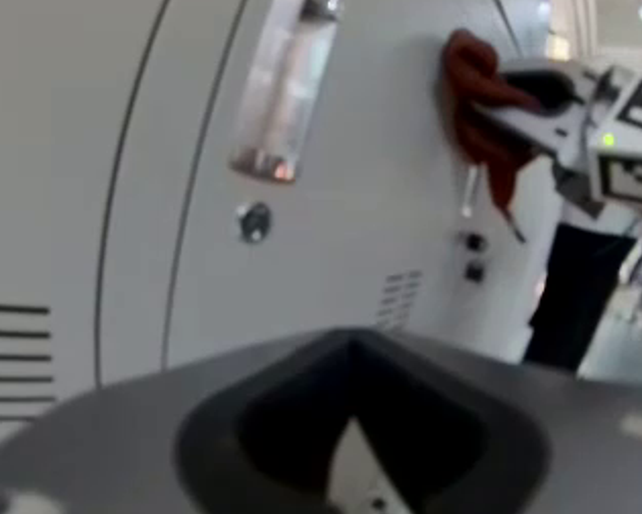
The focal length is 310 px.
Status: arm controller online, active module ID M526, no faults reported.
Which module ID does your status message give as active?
The active module ID is M526.

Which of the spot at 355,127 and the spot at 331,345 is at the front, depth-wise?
the spot at 331,345

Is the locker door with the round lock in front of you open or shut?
The locker door is shut.

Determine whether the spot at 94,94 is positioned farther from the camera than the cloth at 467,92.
no

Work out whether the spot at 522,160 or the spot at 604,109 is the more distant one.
the spot at 522,160

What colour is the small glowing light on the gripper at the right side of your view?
Yellow-green

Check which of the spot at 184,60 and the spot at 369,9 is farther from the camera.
the spot at 369,9

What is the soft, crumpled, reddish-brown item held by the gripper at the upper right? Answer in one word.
Cloth

